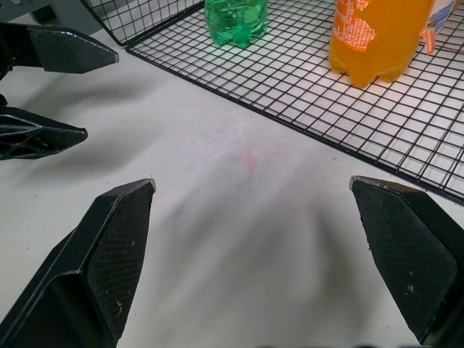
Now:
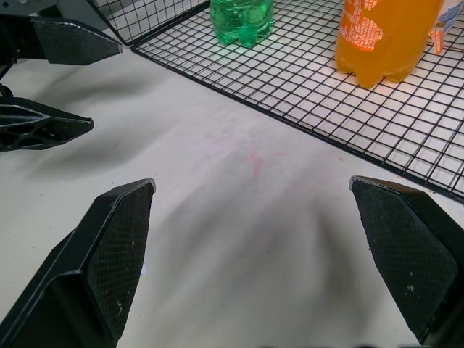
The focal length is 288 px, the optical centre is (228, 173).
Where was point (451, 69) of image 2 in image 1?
[443, 68]
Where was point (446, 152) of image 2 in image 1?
[438, 151]
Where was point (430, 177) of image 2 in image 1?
[422, 176]
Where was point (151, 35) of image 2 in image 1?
[145, 36]
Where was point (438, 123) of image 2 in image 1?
[431, 122]
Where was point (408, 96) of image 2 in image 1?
[401, 95]
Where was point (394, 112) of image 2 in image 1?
[387, 111]
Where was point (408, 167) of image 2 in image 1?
[401, 166]
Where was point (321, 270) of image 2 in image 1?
[315, 268]
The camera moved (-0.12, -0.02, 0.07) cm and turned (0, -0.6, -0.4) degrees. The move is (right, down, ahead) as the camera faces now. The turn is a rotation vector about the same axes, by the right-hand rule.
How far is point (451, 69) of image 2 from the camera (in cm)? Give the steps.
Same point in image 1: (443, 68)
Lens distortion: small
Without the rotation = (443, 68) rotated by (0, 0.6, 0.4) degrees = (448, 69)
Parallax in x = 448 - 451 = -3 px, too small to triangulate
Estimated depth ≈ 21.8 cm
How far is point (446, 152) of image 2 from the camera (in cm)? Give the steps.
Same point in image 1: (438, 151)
Lens distortion: small
Without the rotation = (438, 151) rotated by (0, 0.6, 0.4) degrees = (443, 152)
Parallax in x = 443 - 446 = -3 px, too small to triangulate
Estimated depth ≈ 17.1 cm
